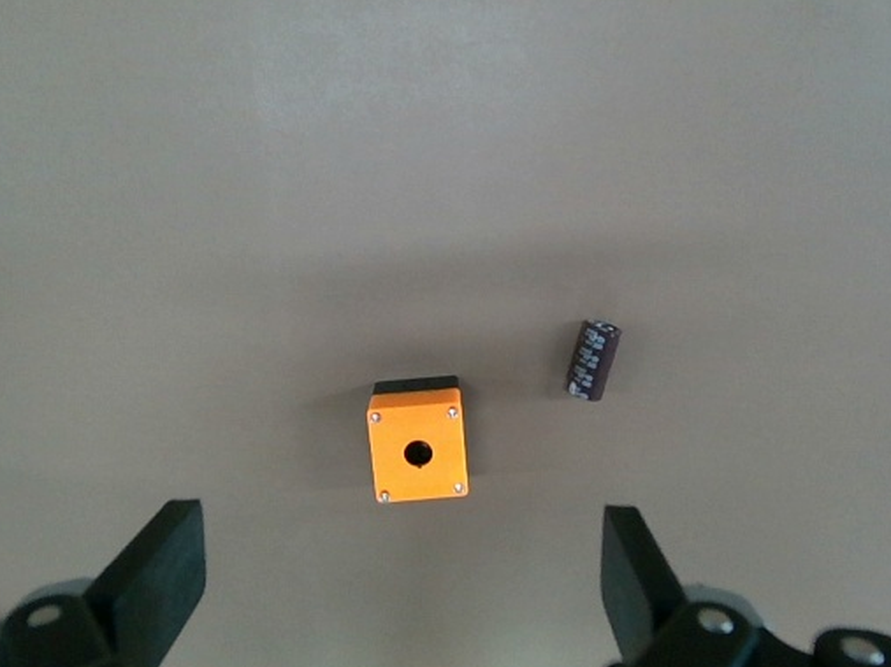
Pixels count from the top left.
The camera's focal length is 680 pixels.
- which way sideways does the capacitor need to go in the picture to line up with the gripper?
- Left
- Could you check if the cube seen at (415, 446) is to the left or right of the capacitor in this image?
- Left
- After the gripper moves 58 centimetres in its pointing direction, are the fingertips beyond the point level with the capacitor? Write 1 for yes and 0 for no.
- 1
